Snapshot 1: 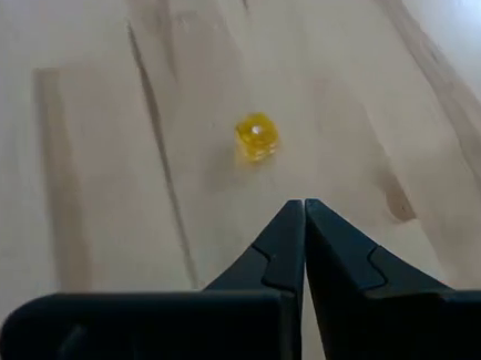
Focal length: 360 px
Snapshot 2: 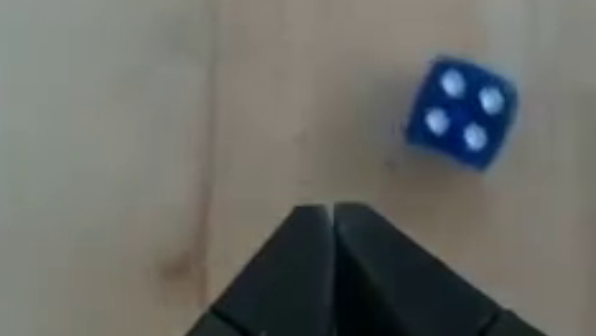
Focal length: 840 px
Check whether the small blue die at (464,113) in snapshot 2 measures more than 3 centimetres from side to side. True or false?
false

